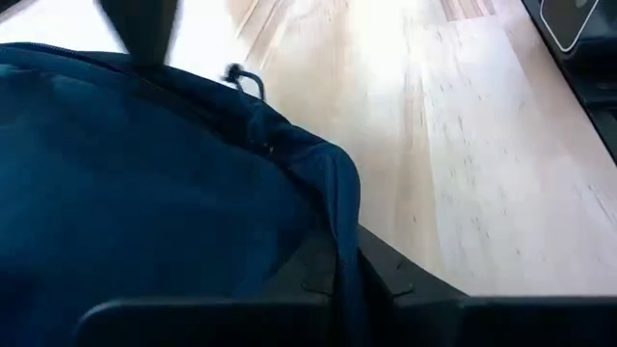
more distant: the spot at column 581, row 223 or the spot at column 302, row 45	The spot at column 302, row 45
estimated depth of the spot at column 229, row 127	14 cm
farther-by the spot at column 485, row 144 vs the spot at column 349, row 301	6 cm
distance from camera to the spot at column 321, row 240	8 cm
depth at the spot at column 194, row 105	14 cm
